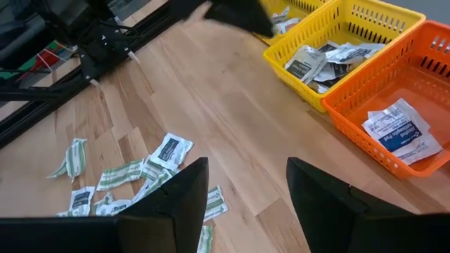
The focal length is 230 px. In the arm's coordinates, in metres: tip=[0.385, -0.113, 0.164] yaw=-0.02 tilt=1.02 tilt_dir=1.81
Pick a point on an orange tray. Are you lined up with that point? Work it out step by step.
Orange tray: at (406, 74)
Going straight down, the gripper lands at: (301, 229)
Error right in the picture: about 0.159 m
Error up in the picture: about 0.166 m
Picture right, in the arm's axes = (cos(yaw), sin(yaw)) = (cos(-0.02), sin(-0.02)) = (1.000, -0.020)
Picture up, in the arm's axes = (-sin(yaw), cos(yaw)) = (0.020, 1.000)
Move = error right * picture right + error up * picture up = 0.159 * (1.000, -0.020) + 0.166 * (0.020, 1.000) = (0.162, 0.163) m
New position = tip + move = (0.385, -0.113) + (0.162, 0.163) = (0.547, 0.050) m
Length of the move = sqrt(0.162^2 + 0.163^2) = 0.230 m
Lined up (within 0.02 m)? 0.230 >= 0.02, so no
